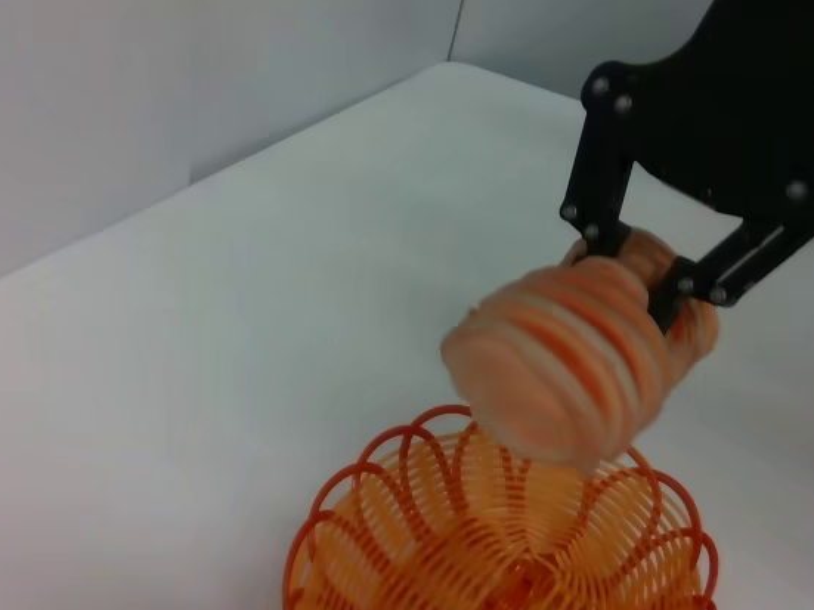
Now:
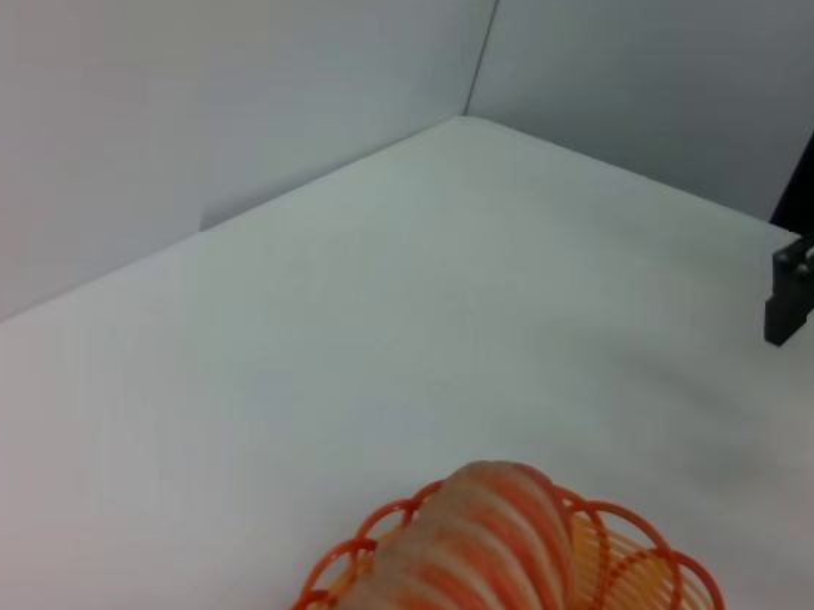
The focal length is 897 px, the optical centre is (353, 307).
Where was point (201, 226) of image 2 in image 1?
[190, 180]
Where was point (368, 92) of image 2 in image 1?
[351, 41]
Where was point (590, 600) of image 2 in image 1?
[574, 514]
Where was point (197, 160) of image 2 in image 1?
[185, 114]
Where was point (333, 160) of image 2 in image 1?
[319, 110]
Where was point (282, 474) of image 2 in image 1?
[282, 413]
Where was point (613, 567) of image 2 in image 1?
[597, 485]
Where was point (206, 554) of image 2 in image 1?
[213, 488]
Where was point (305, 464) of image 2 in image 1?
[303, 403]
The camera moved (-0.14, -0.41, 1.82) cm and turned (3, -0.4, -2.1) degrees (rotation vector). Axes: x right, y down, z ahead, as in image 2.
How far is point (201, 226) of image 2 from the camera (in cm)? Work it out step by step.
Match in image 1: (190, 180)
Lens distortion: small
Corrected for the turn = (190, 180) rotated by (-3, 0.4, 2.1) degrees = (201, 222)
Shift in y = 222 - 226 = -4 px, too small to triangulate
Estimated depth ≈ 59.5 cm
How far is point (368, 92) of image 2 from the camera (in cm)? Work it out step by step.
Match in image 1: (351, 41)
Lens distortion: small
Corrected for the turn = (351, 41) rotated by (-3, 0.4, 2.1) degrees = (366, 92)
Shift in x = 366 - 368 = -2 px, too small to triangulate
Estimated depth ≈ 70.4 cm
